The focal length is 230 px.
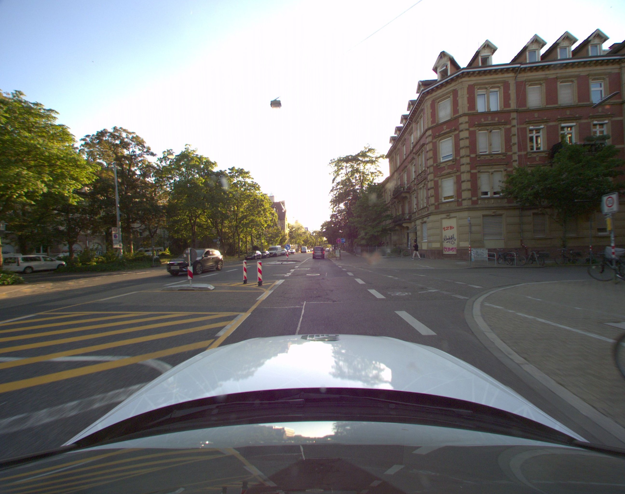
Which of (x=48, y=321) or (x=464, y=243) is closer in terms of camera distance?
(x=48, y=321)

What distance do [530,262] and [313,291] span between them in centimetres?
1822

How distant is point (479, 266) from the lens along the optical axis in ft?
50.1

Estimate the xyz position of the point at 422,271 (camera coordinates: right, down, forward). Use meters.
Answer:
(6.34, 1.52, 14.07)

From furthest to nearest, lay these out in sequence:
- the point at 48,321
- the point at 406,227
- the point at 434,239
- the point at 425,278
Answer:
the point at 406,227 → the point at 434,239 → the point at 425,278 → the point at 48,321

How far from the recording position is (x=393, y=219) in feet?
120

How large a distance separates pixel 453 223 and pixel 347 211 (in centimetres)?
2122

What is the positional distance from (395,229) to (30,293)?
35235 millimetres

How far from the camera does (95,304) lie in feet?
22.6

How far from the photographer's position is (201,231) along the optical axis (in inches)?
1639

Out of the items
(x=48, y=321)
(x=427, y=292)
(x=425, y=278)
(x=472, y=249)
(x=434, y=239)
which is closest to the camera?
(x=48, y=321)

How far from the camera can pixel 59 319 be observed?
17.3 ft

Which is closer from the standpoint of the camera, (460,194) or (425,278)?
(425,278)

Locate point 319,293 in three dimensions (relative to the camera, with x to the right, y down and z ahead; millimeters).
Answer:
(96, 1566, 7673)

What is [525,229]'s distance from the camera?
19.3 m

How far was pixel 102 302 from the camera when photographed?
7.19 m

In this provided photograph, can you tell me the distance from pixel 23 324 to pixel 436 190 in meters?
24.8

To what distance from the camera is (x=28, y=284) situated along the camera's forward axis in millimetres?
14457

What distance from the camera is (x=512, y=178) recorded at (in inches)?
622

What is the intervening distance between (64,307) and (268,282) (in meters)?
6.15

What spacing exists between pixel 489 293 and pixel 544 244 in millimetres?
17991

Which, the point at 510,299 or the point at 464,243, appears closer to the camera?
the point at 510,299

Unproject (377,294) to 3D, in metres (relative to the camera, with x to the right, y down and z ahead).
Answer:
(1.91, 1.54, 7.44)
